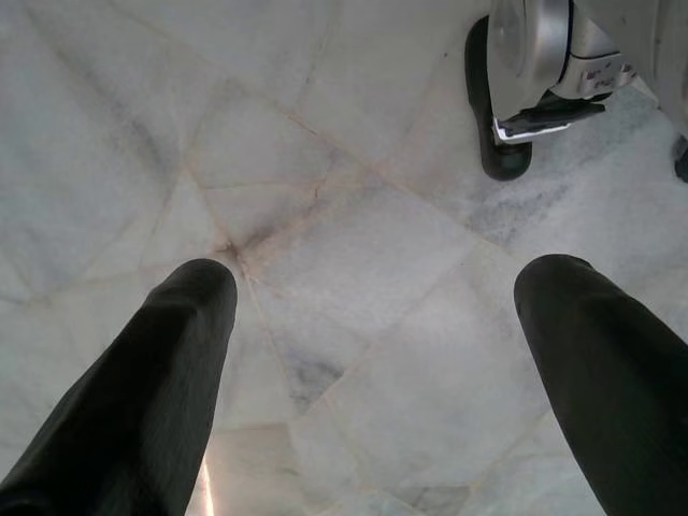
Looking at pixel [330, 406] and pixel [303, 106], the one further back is pixel [330, 406].
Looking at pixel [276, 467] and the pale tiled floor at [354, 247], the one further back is pixel [276, 467].
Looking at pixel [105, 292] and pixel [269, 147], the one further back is pixel [105, 292].
